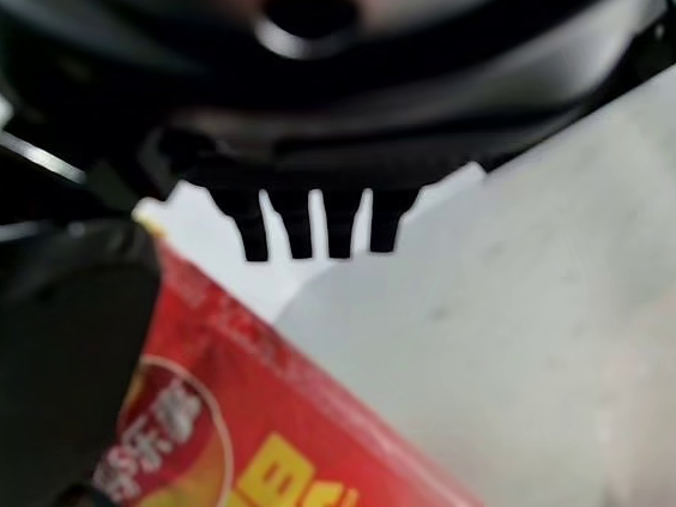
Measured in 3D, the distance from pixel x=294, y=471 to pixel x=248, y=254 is 2.6 inches.
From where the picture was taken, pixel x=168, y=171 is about 2.5 inches away.
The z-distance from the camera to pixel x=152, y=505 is 3.0 inches.
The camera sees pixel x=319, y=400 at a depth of 3.3 inches.
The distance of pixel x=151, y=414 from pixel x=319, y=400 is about 1.5 inches.
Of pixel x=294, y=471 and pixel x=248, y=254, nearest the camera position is pixel x=294, y=471.
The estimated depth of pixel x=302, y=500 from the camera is 3.0 inches.
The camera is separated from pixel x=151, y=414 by 3.0 inches.
